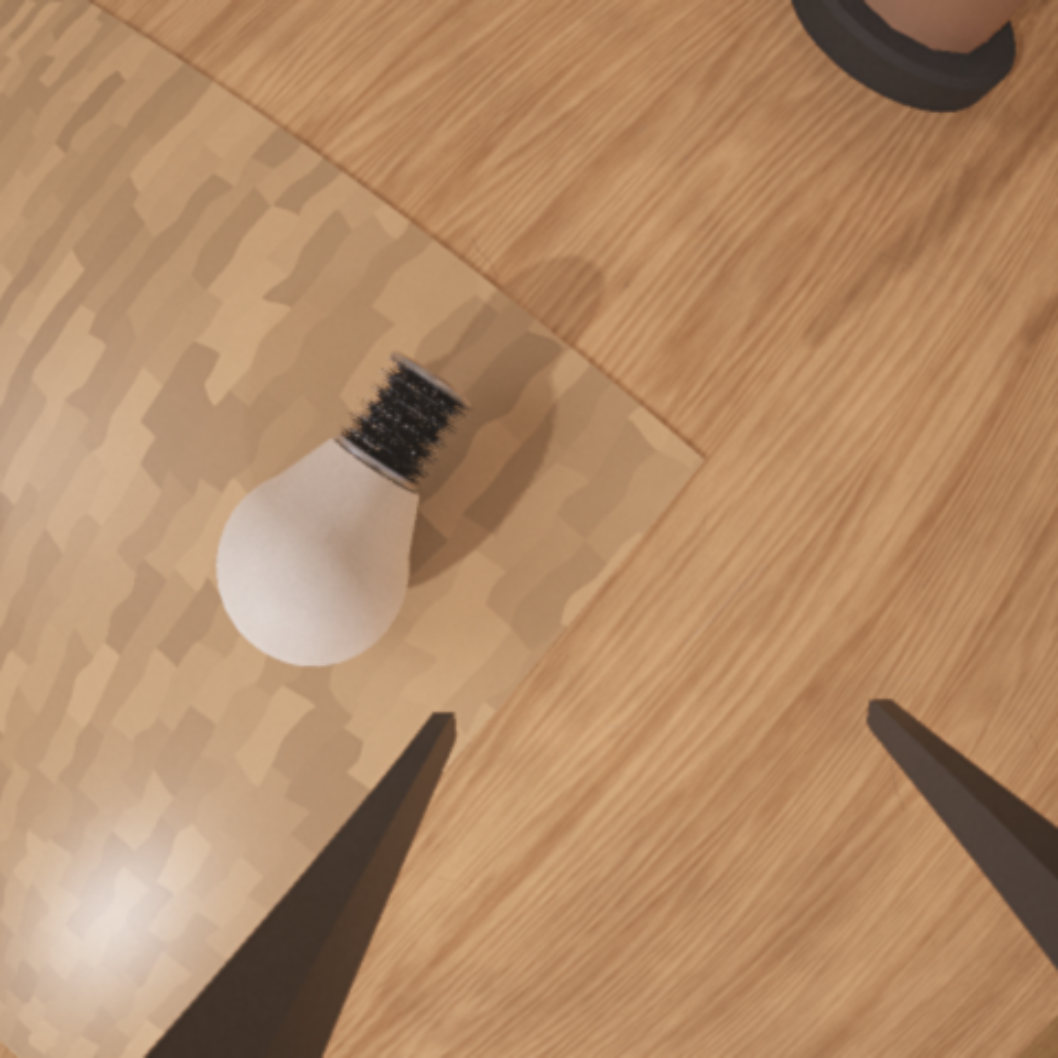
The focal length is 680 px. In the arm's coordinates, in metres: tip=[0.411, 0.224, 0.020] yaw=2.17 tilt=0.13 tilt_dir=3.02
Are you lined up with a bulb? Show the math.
Bulb: at (338, 527)
Where the gripper would land: (611, 627)
Error right in the picture ≈ -0.064 m
Error up in the picture ≈ 0.032 m
Picture right, in the arm's axes = (cos(yaw), sin(yaw)) = (cos(2.17), sin(2.17)) = (-0.564, 0.826)
Picture up, in the arm's axes = (-sin(yaw), cos(yaw)) = (-0.826, -0.564)
Move = error right × picture right + error up × picture up = -0.064 × (-0.564, 0.826) + 0.032 × (-0.826, -0.564) = (0.010, -0.071) m
New position = tip + move = (0.411, 0.224) + (0.010, -0.071) = (0.421, 0.153) m
Distance to move = √(0.010² + (-0.071)²) = 0.072 m
Lined up (within 0.02 m)? 0.072 ≥ 0.02, so no
